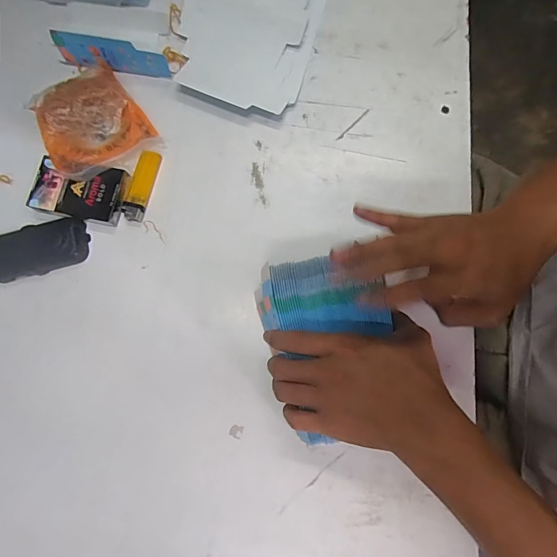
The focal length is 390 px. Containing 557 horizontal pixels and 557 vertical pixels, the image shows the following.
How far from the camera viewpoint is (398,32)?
0.447 metres

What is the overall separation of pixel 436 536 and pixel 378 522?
53mm

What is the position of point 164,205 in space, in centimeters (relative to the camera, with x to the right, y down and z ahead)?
(-12.7, -8.1, 42.7)

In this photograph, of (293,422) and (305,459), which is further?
(305,459)

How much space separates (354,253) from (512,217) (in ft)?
0.434

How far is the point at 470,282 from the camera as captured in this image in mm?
275

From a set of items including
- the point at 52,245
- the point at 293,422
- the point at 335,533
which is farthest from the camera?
the point at 52,245

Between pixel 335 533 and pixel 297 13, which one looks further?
pixel 297 13

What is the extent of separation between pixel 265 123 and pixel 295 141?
0.041 meters

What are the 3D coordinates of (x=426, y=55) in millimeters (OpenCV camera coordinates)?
(170, -258, 437)

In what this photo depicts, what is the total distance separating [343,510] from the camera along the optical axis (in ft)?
1.215

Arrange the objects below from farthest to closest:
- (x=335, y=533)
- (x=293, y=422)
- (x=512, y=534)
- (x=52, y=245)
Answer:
(x=52, y=245) > (x=335, y=533) > (x=293, y=422) > (x=512, y=534)

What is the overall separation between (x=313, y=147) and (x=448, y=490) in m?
0.344

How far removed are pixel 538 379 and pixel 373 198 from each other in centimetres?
24.2

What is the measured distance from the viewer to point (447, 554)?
35.7cm

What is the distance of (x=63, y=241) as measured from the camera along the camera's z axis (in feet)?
1.357

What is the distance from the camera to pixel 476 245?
0.284 metres

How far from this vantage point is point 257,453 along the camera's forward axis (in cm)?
38.4

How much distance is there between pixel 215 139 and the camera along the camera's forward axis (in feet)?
1.458

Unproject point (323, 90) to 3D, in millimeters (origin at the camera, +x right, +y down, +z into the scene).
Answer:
(51, -217, 439)

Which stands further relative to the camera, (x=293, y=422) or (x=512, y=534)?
(x=293, y=422)

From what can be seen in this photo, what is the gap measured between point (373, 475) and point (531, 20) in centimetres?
140.1

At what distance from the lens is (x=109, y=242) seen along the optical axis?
0.426 meters
